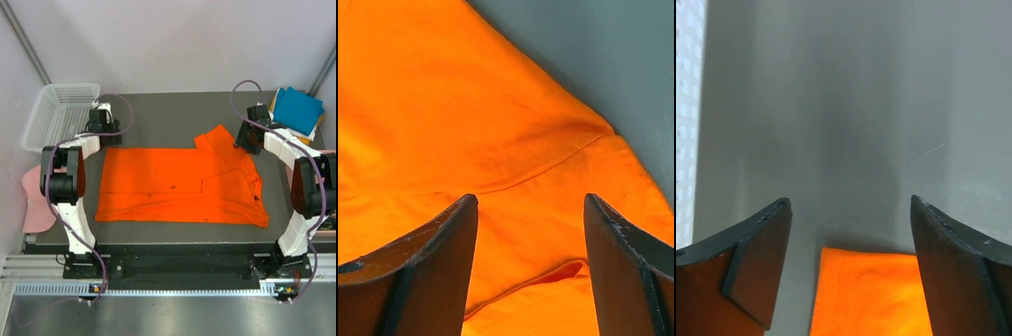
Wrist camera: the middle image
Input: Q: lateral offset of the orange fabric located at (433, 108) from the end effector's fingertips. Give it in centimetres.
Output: left: 5.7
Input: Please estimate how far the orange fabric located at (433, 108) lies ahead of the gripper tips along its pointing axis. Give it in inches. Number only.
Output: 2.8
